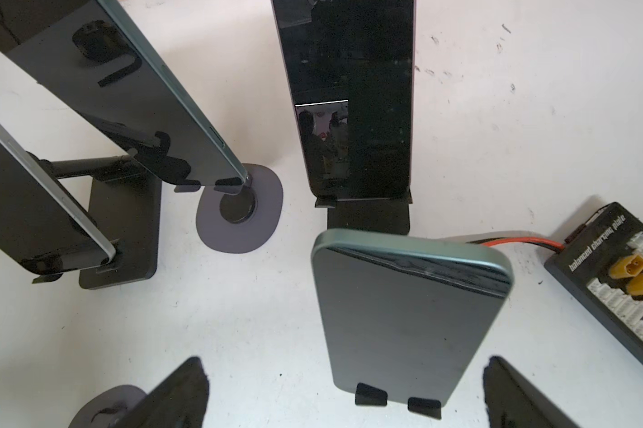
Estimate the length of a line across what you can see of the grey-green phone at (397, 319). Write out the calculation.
Actual size ≈ 6.8 cm
Endpoints: (320, 310), (487, 330)
Apparent size = √((487 − 320)² + (330 − 310)²) = 168 px
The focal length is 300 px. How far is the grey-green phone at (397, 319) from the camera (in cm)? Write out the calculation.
Depth = focal length × actual size ÷ apparent size = 300 × 6.8 ÷ 168 = 12.1 cm
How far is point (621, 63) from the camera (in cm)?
28.0
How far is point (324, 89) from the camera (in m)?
0.173
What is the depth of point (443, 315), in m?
0.119
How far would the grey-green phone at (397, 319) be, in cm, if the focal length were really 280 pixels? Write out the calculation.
Depth = focal length × actual size ÷ apparent size = 280 × 6.8 ÷ 168 = 11.3 cm
